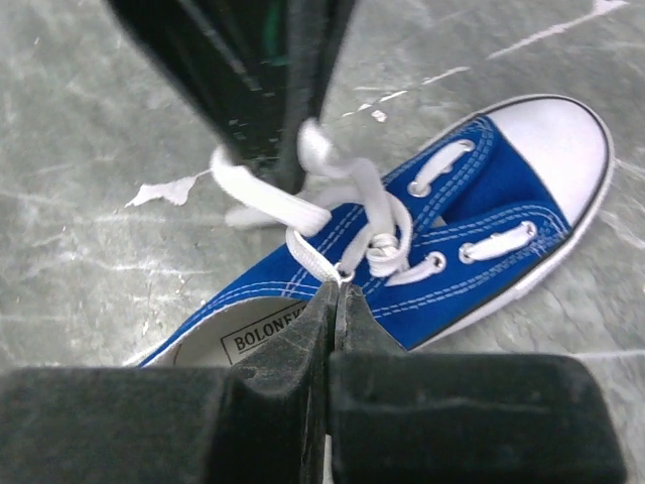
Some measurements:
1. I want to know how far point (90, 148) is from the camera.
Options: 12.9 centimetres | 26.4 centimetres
26.4 centimetres
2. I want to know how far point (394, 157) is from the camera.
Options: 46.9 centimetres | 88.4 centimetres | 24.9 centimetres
24.9 centimetres
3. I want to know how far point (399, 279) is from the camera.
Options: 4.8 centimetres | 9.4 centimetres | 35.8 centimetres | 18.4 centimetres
18.4 centimetres
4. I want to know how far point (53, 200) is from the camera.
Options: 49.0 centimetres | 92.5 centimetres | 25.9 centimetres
25.9 centimetres
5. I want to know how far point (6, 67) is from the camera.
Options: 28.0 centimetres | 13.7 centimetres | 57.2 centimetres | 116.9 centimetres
28.0 centimetres
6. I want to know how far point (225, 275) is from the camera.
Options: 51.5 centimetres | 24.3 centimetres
24.3 centimetres
